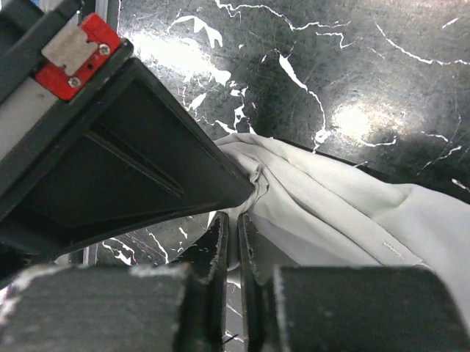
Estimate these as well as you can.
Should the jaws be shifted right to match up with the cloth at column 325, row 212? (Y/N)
Y.
